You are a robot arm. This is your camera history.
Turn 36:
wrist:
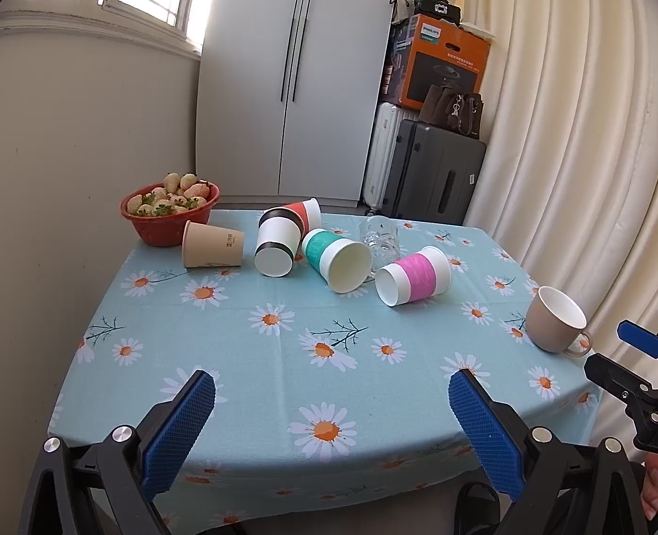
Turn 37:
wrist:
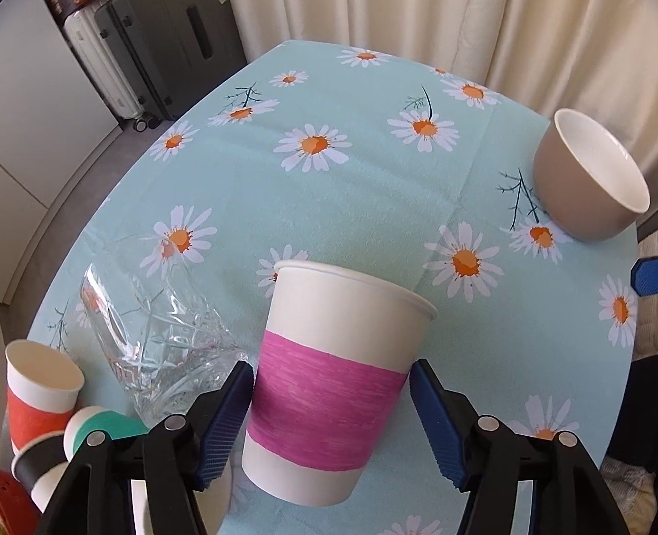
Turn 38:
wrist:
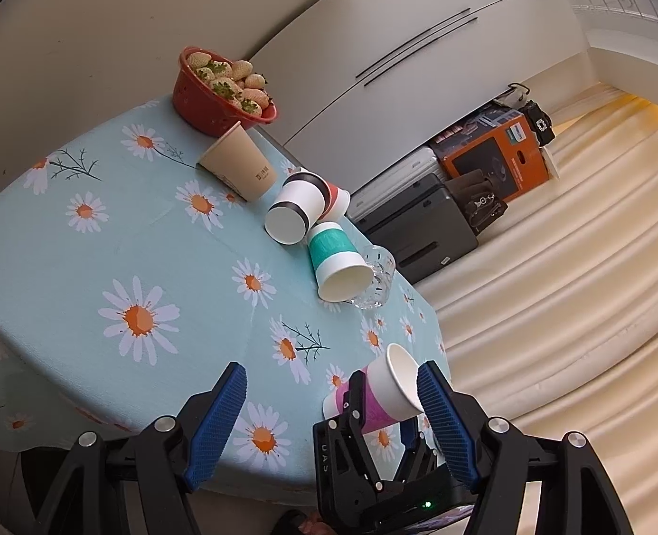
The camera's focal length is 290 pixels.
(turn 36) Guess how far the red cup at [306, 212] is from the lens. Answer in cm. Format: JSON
{"result_cm": 48.5}
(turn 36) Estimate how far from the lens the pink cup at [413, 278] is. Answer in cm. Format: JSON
{"result_cm": 37.3}
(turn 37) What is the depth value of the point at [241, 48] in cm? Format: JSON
{"result_cm": 84.2}
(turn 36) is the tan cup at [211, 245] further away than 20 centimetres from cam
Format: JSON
{"result": true}
